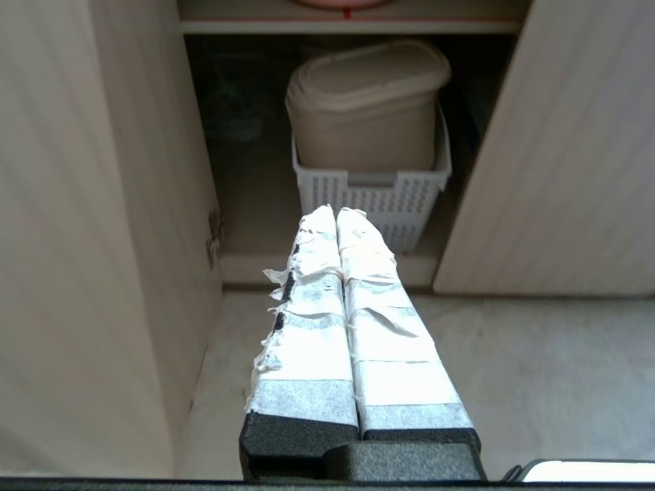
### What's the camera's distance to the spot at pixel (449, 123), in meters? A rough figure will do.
Roughly 0.91 meters.

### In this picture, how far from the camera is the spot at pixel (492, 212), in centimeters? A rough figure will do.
Around 69 centimeters.

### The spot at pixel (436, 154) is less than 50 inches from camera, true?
Yes

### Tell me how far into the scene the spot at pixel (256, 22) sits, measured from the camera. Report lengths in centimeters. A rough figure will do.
It's 58 centimeters away.

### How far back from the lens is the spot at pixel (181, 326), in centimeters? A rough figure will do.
62 centimeters or so.

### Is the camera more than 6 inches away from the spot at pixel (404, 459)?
No

